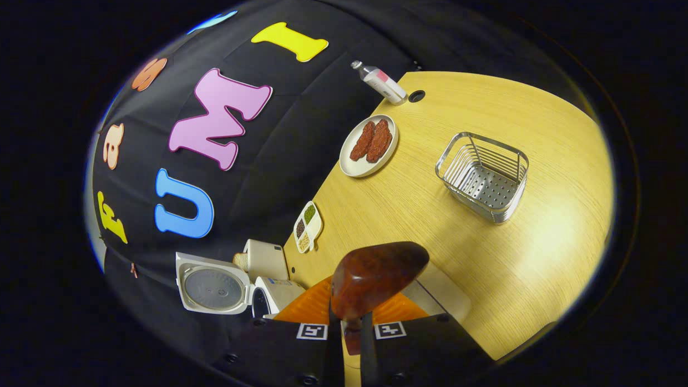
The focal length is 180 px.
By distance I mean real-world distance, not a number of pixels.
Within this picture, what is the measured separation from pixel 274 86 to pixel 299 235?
59.3cm

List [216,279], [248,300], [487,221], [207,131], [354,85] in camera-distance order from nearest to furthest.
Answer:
1. [487,221]
2. [216,279]
3. [248,300]
4. [207,131]
5. [354,85]

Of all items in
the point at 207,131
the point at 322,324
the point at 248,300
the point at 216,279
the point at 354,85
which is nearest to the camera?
the point at 322,324

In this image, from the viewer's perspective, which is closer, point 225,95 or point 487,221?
point 487,221

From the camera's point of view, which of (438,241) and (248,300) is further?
(248,300)

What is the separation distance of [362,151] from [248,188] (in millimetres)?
442

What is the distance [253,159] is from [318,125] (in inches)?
10.49

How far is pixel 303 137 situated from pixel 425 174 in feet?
1.500

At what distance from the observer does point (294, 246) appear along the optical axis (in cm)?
60.7

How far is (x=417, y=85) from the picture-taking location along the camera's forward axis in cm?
38.4

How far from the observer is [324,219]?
51.4 cm

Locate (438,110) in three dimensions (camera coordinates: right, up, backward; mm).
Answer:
(204, 209, -310)

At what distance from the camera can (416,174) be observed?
1.046ft

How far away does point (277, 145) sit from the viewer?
1.879 feet

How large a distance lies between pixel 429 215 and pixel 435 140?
0.555 feet

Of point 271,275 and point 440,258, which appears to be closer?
point 440,258

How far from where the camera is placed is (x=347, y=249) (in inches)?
15.49

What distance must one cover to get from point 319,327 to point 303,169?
2.081 feet

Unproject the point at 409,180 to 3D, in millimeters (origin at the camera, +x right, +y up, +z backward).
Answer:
(127, 30, -329)

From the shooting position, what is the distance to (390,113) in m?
0.442

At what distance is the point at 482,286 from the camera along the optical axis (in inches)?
5.84

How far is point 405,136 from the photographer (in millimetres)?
373

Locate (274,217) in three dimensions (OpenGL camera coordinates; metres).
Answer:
(-0.295, -0.115, -0.702)
